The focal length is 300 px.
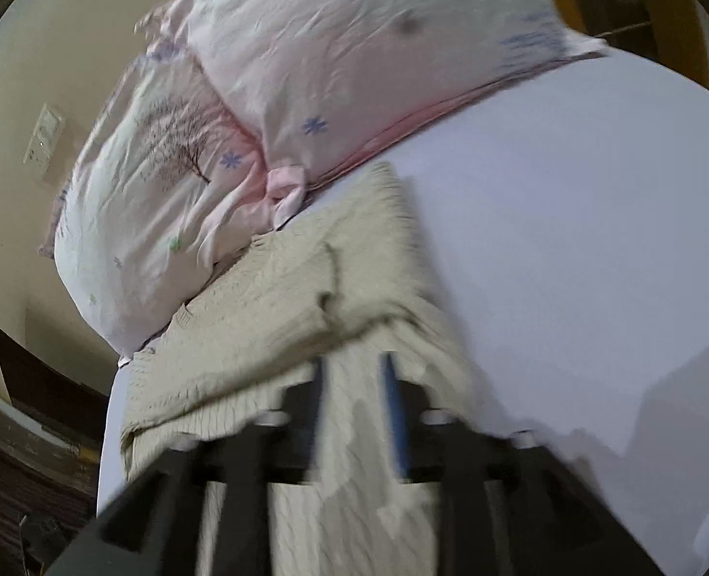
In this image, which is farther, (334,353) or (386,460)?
(334,353)

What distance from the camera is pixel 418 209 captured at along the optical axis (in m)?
0.22

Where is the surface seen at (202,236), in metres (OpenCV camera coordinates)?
(-0.189, -0.065, 0.334)

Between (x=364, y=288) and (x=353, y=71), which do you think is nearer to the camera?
(x=364, y=288)

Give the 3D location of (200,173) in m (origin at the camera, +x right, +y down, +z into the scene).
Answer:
(-0.185, -0.139, 0.307)

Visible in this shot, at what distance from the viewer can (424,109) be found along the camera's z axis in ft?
0.87

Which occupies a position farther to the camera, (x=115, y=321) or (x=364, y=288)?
(x=115, y=321)

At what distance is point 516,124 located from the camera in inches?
8.32

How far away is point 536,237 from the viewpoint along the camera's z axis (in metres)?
0.15

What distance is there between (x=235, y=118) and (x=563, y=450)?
419 mm

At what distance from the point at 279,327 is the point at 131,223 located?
0.29 m

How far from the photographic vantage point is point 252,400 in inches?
8.15

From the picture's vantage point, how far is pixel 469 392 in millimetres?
127

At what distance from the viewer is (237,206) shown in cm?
32.8

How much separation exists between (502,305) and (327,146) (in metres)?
0.24

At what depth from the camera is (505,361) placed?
12.7 cm

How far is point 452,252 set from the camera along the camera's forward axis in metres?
0.18

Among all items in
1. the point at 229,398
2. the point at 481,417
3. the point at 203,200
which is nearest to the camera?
the point at 481,417

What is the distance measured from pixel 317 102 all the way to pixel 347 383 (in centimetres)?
25.2

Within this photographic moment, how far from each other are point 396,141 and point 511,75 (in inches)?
6.21

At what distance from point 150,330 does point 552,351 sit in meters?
0.53

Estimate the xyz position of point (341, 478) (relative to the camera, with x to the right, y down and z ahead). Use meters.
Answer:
(-0.007, 0.101, 0.134)

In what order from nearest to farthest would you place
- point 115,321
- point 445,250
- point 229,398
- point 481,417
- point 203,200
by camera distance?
point 481,417 < point 445,250 < point 229,398 < point 203,200 < point 115,321
